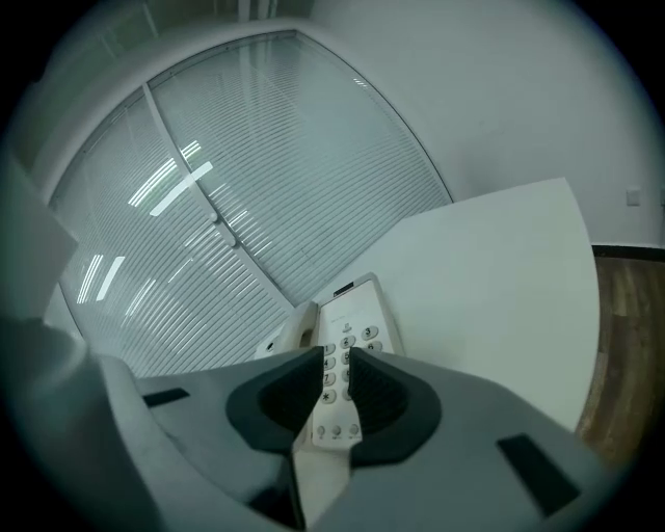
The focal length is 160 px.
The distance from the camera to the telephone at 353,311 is 0.202 meters.
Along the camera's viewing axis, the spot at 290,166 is 0.529 meters out.
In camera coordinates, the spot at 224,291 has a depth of 0.477 meters.
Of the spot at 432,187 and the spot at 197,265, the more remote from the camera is the spot at 432,187.
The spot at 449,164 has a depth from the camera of 0.684 meters.
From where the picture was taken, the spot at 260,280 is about 0.503 meters away.
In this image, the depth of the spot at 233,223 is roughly 0.479 meters.
